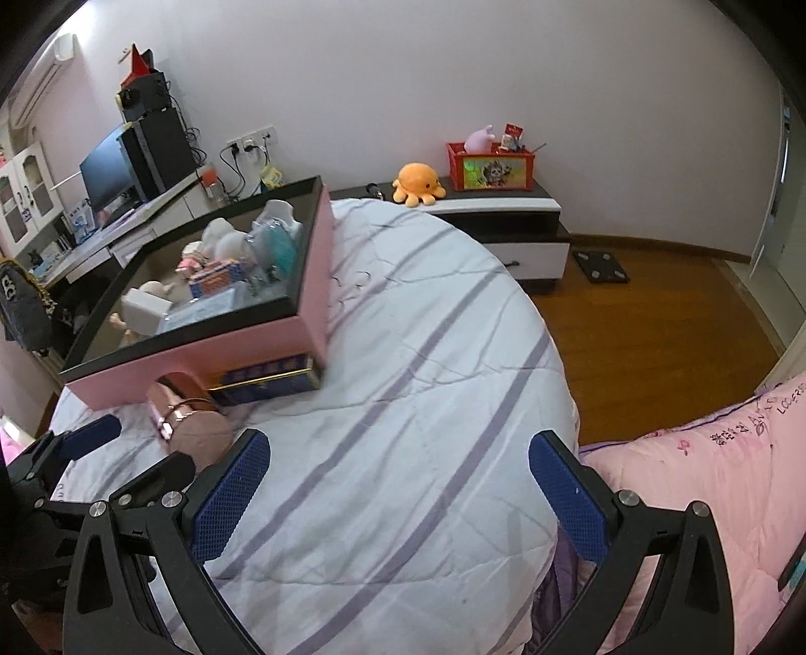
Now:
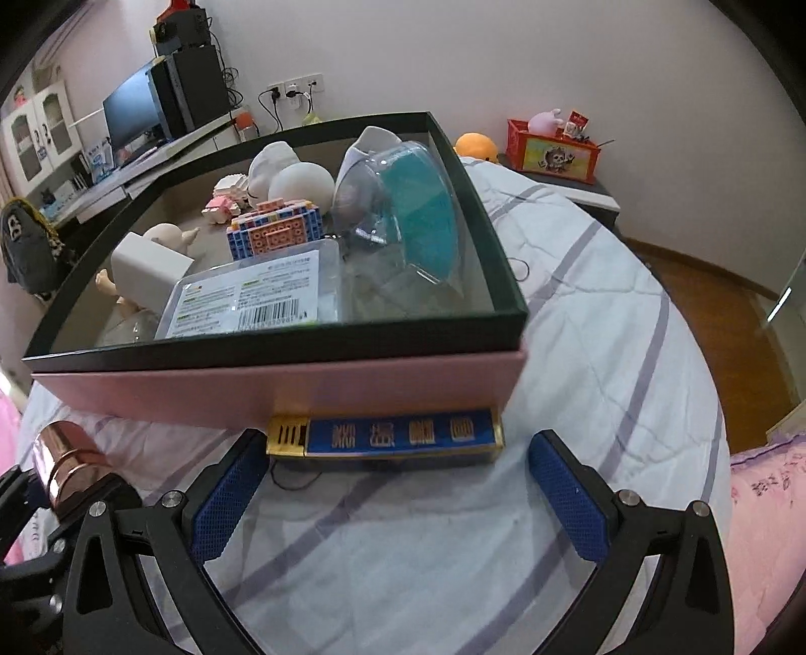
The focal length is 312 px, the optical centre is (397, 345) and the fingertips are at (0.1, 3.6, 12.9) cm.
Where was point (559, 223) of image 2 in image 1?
[409, 239]
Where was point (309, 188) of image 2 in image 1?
[235, 250]
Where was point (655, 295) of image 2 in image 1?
[478, 272]
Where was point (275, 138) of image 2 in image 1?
[216, 215]
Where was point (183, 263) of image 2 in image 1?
[165, 305]
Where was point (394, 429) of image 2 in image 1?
[261, 369]
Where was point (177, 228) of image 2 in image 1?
[160, 284]
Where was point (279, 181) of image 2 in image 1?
[220, 247]
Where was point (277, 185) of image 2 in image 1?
[219, 249]
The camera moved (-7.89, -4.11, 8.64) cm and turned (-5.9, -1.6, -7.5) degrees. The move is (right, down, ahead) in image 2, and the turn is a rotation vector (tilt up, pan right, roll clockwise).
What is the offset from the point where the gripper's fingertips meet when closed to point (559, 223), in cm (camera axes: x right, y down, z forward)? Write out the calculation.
In image 1: (409, 239)
Lens distortion: too large to triangulate
Depth ≈ 18.3 cm
Right of the camera ≈ 11.2 cm
Down from the camera ≈ -8.4 cm
Offset = (right, down, depth) − fingertips = (11.2, -8.4, 18.3) − (0.1, 3.6, 12.9) = (11.1, -12.0, 5.4) cm
Between the fingers? no
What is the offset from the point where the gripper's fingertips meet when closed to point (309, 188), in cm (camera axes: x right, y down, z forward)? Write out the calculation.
In image 1: (235, 250)
Lens distortion: too large to triangulate
Depth ≈ 16.4 cm
Right of the camera ≈ -5.3 cm
Down from the camera ≈ -9.4 cm
Offset = (right, down, depth) − fingertips = (-5.3, -9.4, 16.4) − (0.1, 3.6, 12.9) = (-5.4, -13.0, 3.5) cm
Between the fingers? no
